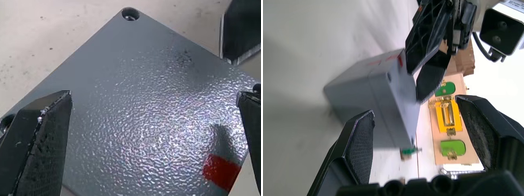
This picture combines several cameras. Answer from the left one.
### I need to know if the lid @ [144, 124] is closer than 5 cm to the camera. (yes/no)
no

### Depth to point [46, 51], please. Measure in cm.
Looks like 18.3 cm.

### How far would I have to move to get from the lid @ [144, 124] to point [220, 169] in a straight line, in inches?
1.2 in

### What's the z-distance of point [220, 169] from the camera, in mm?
Depth: 107 mm.

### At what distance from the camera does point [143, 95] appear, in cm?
Depth: 11.2 cm.

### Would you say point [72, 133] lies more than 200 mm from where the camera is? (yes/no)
no

